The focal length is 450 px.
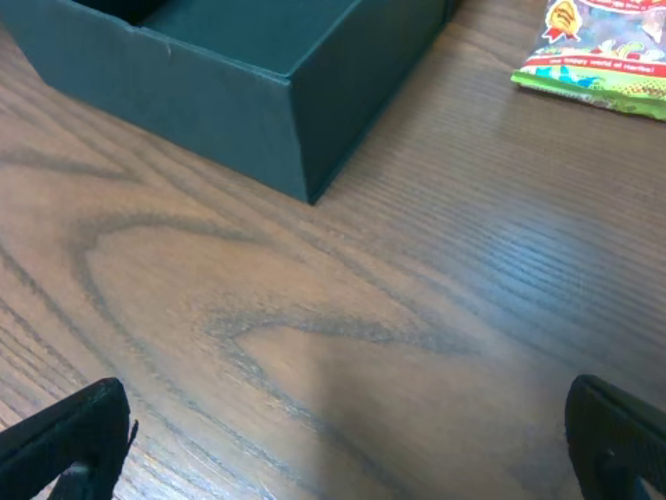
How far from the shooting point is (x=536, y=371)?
18.6cm

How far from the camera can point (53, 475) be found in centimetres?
7.6

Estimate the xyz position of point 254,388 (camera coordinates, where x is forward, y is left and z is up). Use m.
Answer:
(0.190, 0.033, -0.058)

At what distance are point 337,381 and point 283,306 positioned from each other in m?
0.04

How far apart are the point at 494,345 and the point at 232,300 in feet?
0.39

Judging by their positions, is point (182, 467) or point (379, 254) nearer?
point (182, 467)

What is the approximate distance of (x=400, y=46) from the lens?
0.822 ft

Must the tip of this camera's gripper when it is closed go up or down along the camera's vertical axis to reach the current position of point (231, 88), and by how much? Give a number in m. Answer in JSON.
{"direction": "up", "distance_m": 0.101}

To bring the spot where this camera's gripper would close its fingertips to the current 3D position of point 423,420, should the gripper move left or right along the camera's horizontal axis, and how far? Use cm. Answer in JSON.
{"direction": "right", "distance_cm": 3.5}

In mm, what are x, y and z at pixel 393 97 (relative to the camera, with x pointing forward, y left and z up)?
(273, -37, 93)

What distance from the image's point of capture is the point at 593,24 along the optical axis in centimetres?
27.0

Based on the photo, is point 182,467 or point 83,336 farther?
point 83,336

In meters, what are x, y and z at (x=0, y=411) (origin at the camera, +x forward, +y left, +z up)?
(0.191, 0.141, -0.069)

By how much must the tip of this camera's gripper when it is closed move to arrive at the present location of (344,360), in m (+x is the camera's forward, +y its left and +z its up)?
(0.099, -0.004, -0.013)

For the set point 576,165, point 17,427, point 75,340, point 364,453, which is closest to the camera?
point 17,427

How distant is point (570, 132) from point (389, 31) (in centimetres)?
11.8

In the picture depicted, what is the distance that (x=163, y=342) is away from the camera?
0.20 meters

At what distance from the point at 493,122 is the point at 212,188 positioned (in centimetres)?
16.4

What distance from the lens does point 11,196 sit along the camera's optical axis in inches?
9.88

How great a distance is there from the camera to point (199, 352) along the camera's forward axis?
0.20 metres

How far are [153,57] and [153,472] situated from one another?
6.80 inches

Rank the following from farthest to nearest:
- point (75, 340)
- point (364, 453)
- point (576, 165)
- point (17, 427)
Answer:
point (576, 165)
point (75, 340)
point (364, 453)
point (17, 427)

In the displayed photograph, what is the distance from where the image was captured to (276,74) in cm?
16.8

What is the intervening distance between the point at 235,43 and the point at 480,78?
0.17 metres

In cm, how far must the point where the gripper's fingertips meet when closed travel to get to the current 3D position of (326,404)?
9.5

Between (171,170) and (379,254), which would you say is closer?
(379,254)

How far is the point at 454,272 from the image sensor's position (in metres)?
0.21
